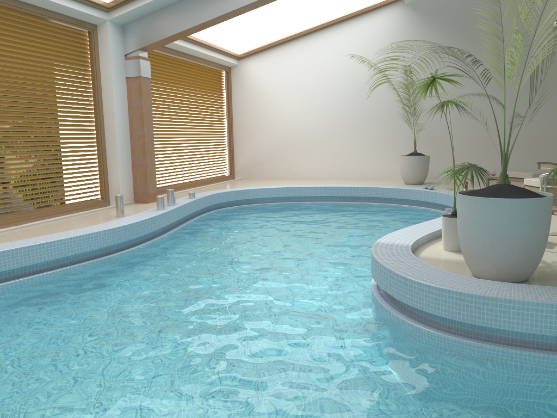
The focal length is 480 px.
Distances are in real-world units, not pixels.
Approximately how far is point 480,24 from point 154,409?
11.2 meters

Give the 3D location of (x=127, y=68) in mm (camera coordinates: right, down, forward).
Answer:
(-2597, -2410, 8299)

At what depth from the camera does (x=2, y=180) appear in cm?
663

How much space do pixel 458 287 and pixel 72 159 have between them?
21.6 ft

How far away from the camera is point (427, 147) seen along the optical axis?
11643 millimetres

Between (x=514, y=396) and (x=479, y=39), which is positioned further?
(x=479, y=39)

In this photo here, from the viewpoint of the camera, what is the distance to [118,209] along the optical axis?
707 centimetres

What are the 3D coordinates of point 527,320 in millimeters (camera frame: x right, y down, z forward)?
(1531, 688, 2968)

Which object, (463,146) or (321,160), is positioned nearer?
(463,146)

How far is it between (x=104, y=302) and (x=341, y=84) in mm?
9389

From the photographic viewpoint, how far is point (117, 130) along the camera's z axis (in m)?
8.16

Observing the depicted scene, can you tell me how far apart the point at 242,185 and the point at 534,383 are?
9363mm

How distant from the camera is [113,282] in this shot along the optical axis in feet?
15.4

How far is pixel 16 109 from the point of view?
681cm

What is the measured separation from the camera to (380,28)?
11596mm

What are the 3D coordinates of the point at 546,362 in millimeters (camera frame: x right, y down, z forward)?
(1592, 911, 2860)

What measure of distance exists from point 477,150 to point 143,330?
9890 millimetres

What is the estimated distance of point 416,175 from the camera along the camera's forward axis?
10.7m

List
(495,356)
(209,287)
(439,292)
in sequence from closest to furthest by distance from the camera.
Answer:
(495,356) → (439,292) → (209,287)

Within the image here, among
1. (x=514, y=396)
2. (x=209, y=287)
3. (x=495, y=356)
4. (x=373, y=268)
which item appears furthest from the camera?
(x=209, y=287)

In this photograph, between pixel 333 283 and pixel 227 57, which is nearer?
pixel 333 283

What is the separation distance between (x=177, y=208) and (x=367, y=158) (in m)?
6.15

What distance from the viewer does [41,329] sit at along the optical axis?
3.55 m
